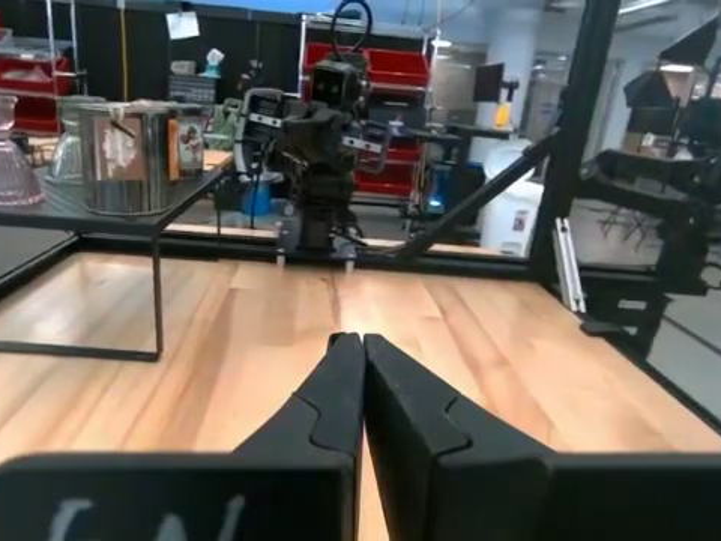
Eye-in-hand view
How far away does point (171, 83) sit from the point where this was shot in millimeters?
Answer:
5015 mm.
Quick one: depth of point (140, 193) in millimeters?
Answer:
409 mm.
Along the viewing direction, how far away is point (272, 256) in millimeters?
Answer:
759 mm.
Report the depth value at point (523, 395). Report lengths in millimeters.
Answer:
473 mm.
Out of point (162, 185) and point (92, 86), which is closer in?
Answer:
Point (162, 185).
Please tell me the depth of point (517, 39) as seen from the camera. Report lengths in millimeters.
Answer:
4374 mm.
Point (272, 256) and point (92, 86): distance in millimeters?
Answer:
5146 mm.
